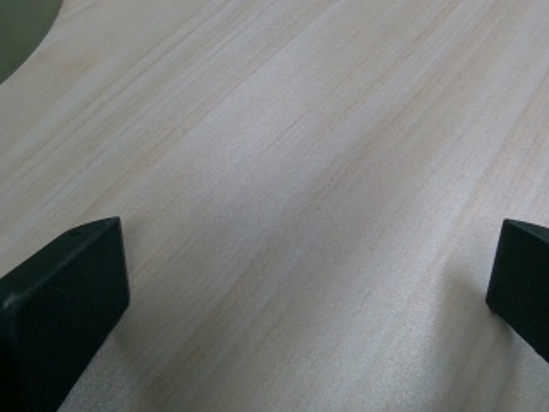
Input: How far does the spot at x=153, y=199 lie from the point of view of this shot, in centimeters?
Output: Approximately 11.0 cm.
Input: Can you see whether the spot at x=548, y=287 or the spot at x=470, y=93 is farther from the camera?
Output: I think the spot at x=470, y=93.
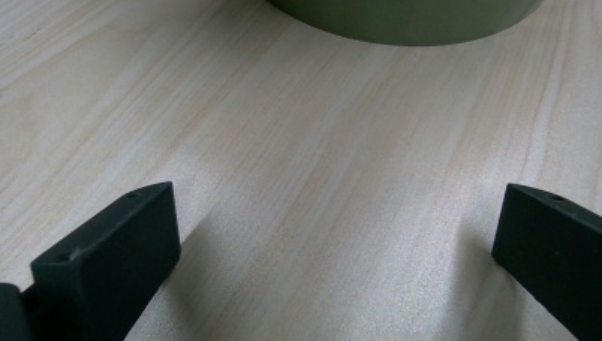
Input: How far does the spot at x=545, y=23 lie from the point of view of this shot, in centimeters?
Output: Approximately 14.1 cm.
Input: Can you see whether the spot at x=128, y=278 or the spot at x=9, y=228 is farther from the camera?
Output: I think the spot at x=9, y=228.
